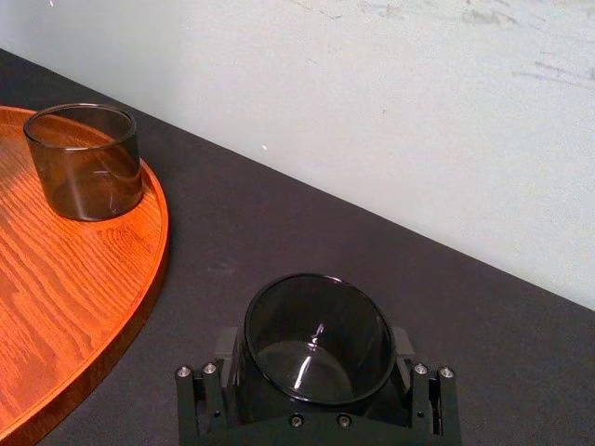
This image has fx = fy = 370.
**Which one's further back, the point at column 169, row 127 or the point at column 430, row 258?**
The point at column 169, row 127.

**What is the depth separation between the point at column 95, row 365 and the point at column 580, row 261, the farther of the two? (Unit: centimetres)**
10.8 cm.

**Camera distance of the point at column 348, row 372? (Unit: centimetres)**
18.8 cm.

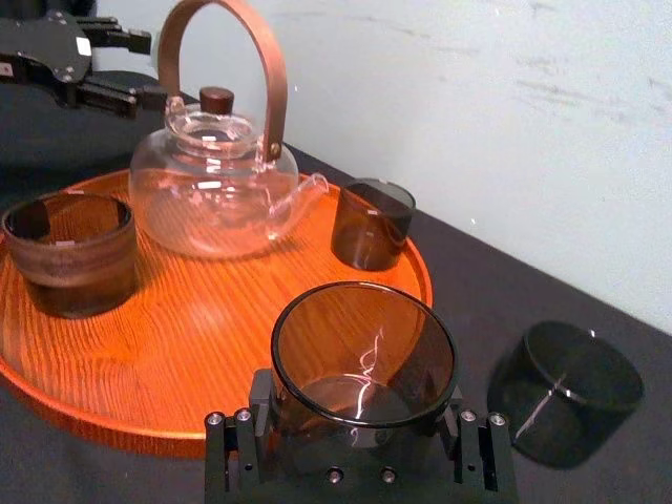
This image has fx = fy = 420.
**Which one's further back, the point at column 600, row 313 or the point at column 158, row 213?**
The point at column 600, row 313.

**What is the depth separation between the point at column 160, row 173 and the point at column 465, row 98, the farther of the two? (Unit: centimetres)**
12.9 cm.

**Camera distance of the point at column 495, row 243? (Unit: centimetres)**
45.8 cm.

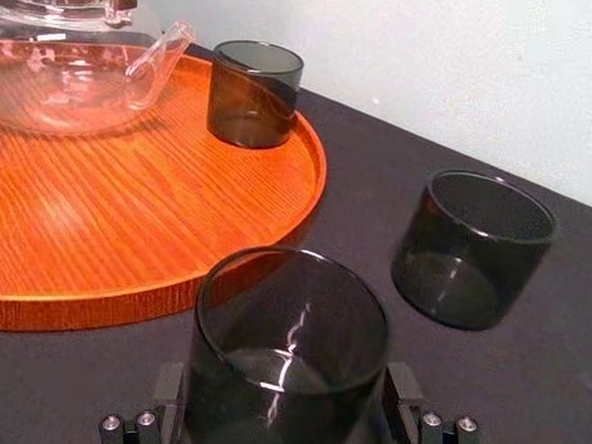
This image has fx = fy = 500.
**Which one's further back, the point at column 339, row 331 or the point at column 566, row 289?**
The point at column 566, row 289.

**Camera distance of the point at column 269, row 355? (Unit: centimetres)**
20.0 cm.

